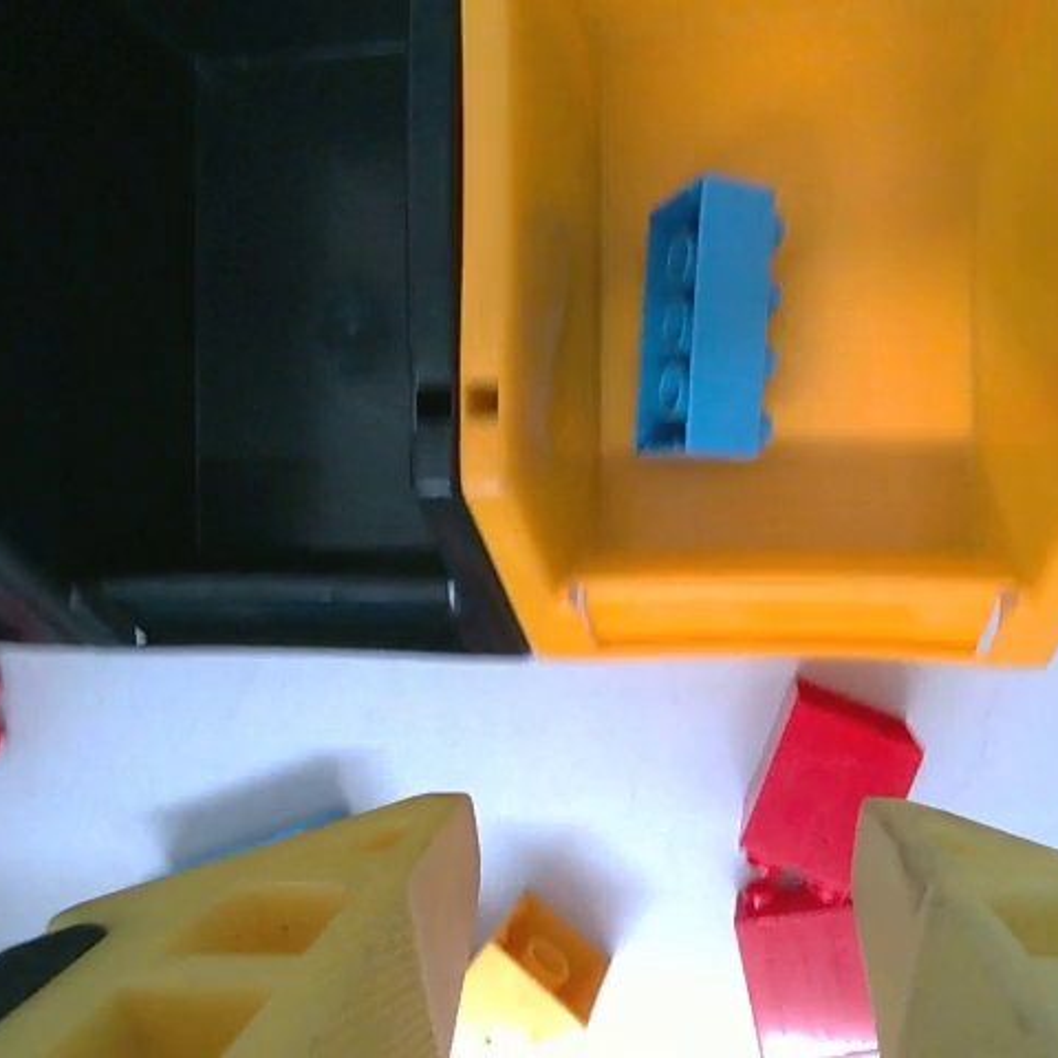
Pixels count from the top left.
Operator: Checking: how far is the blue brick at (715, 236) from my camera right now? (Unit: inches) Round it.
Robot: 8 inches
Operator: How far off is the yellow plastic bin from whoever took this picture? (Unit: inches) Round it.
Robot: 9 inches
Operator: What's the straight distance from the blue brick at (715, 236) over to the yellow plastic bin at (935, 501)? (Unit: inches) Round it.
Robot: 3 inches
